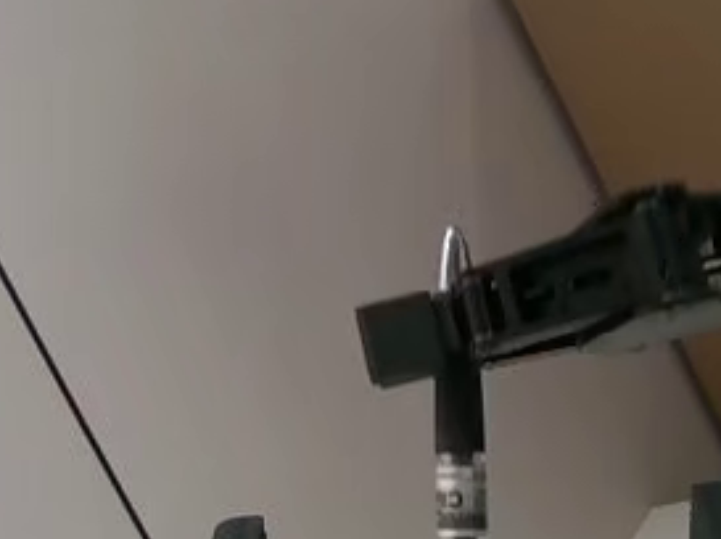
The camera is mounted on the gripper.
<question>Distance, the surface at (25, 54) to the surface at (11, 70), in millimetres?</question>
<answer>Just about 14 mm.</answer>
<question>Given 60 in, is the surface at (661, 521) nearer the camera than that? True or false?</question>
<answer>true</answer>
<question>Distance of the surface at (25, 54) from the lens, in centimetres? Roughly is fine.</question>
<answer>It's roughly 59 cm from the lens.</answer>
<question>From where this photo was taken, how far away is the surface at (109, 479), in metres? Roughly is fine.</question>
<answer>Looks like 0.55 m.</answer>
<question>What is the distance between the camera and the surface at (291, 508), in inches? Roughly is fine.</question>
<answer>Roughly 25 in.</answer>
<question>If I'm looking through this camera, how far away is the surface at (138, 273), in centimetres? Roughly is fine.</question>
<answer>60 cm from the camera.</answer>
